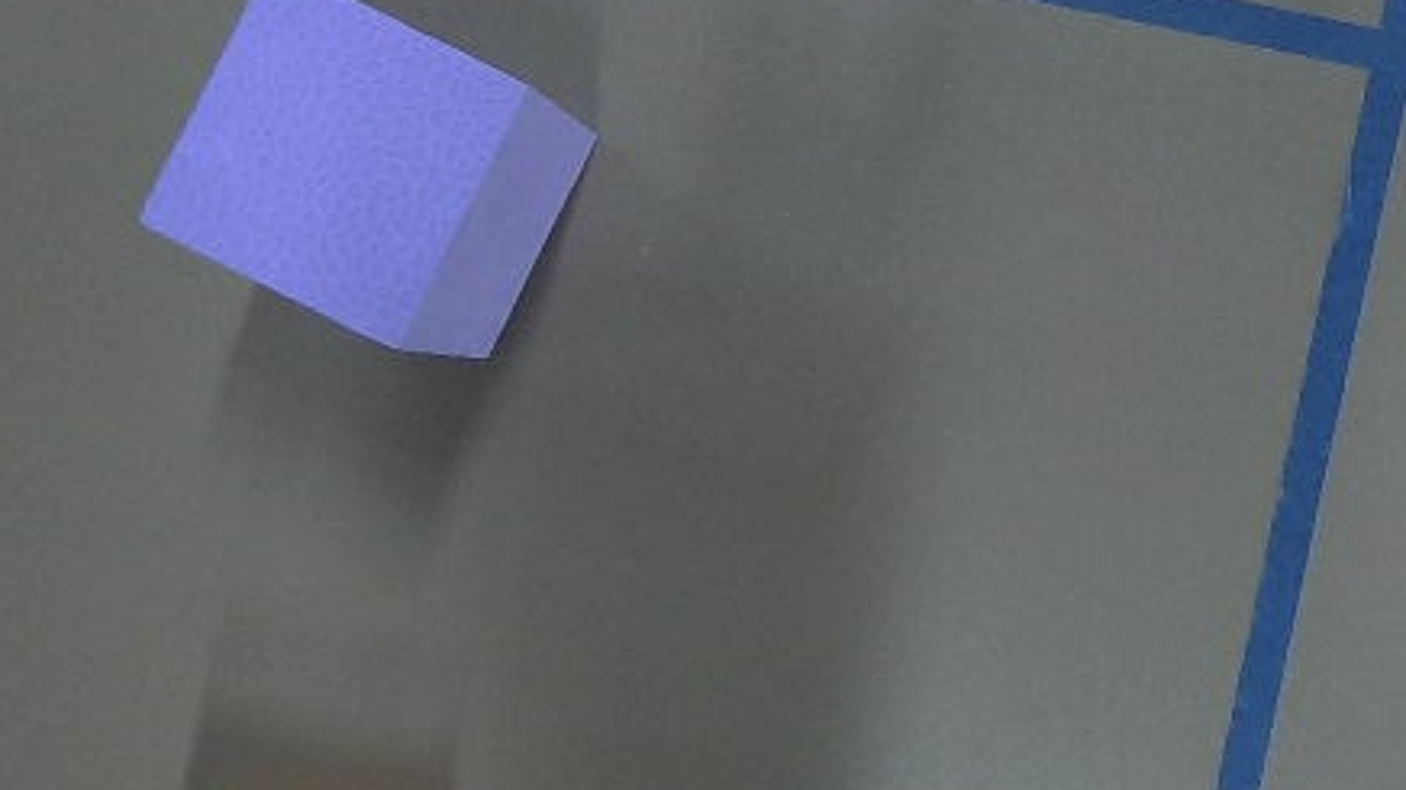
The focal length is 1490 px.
1. Measure the width of the purple block from the image.
[A] 0.080 meters
[B] 0.056 meters
A
2. How far does the camera sit from the purple block?
[A] 0.829 meters
[B] 0.503 meters
[C] 0.305 meters
[D] 0.185 meters
C
